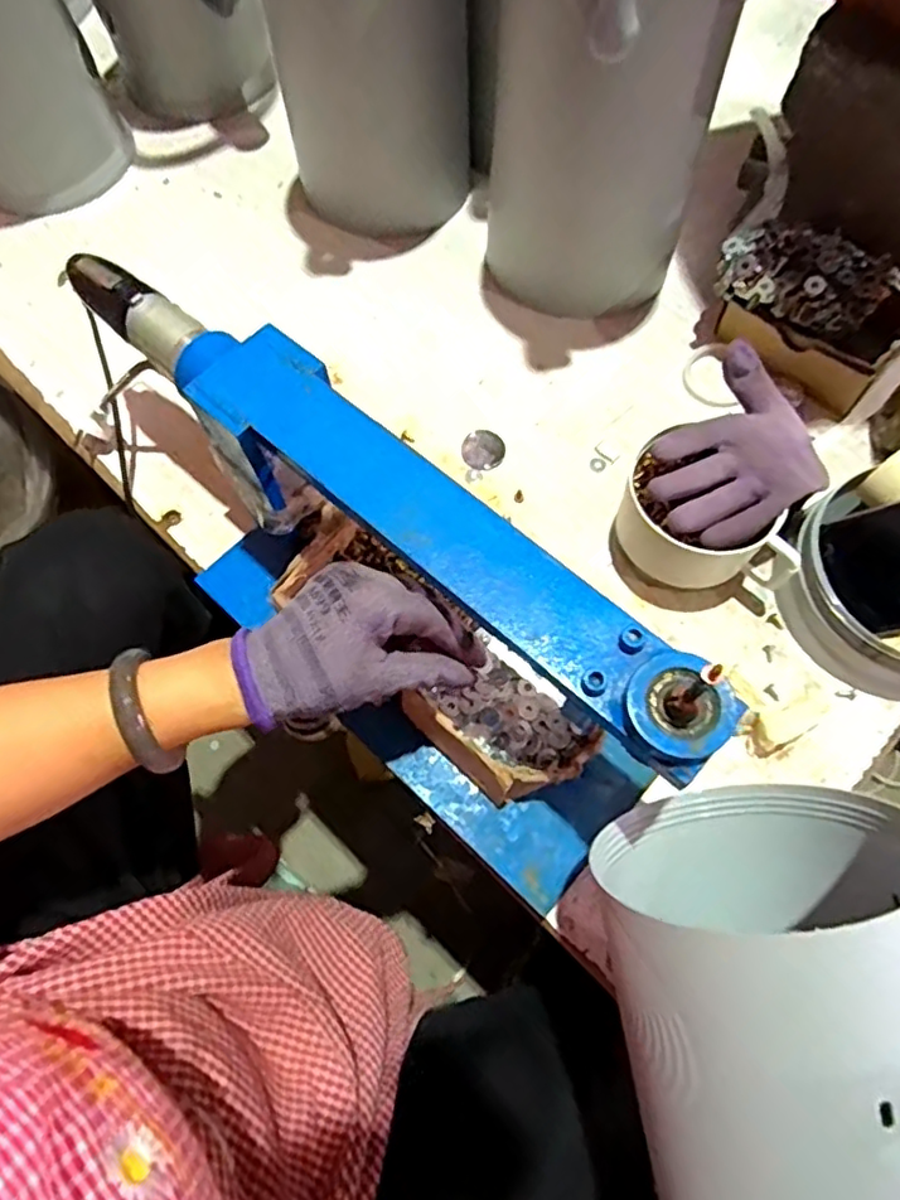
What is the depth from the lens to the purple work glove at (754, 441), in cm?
49.5
